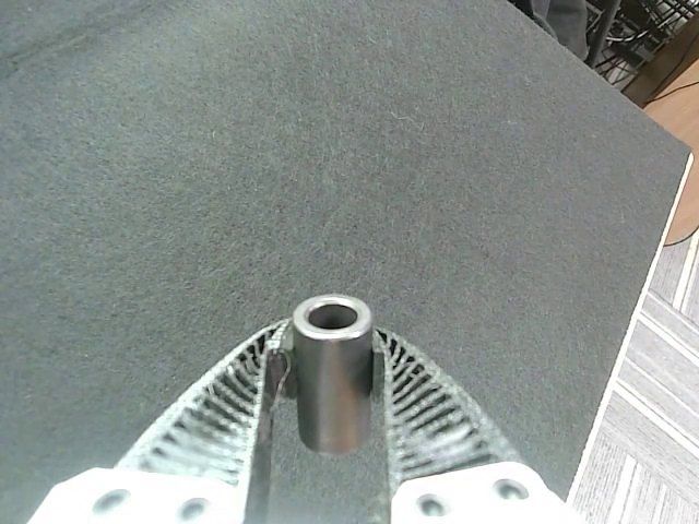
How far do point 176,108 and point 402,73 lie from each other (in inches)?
5.35

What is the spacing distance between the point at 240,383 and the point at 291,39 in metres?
0.232

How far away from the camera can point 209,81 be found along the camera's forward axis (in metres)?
0.251

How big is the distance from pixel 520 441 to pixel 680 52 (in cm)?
118.8

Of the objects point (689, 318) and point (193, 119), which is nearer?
point (193, 119)

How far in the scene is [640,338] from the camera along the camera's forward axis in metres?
1.132

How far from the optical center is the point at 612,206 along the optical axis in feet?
0.998

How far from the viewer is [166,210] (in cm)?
21.3

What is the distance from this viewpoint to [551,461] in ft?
0.713

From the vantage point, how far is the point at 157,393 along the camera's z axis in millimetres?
180

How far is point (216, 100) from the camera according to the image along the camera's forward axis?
0.811 feet

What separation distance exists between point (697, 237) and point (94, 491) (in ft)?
5.403

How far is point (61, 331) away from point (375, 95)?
19.8cm

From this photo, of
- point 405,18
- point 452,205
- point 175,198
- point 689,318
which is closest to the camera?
point 175,198

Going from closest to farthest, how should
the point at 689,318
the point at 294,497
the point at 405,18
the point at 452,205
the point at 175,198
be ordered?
the point at 294,497 → the point at 175,198 → the point at 452,205 → the point at 405,18 → the point at 689,318

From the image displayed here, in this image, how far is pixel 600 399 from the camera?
24.0 cm

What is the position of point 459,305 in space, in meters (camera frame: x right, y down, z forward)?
(0.056, 0.024, 0.239)

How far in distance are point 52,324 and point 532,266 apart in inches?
8.76

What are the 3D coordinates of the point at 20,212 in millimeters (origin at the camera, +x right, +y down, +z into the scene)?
(-125, -16, 193)

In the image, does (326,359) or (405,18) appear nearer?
(326,359)

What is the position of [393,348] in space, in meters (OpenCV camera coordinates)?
(0.012, 0.023, 0.122)

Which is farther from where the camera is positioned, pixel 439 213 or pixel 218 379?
pixel 439 213

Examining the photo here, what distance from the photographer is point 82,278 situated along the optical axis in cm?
18.9
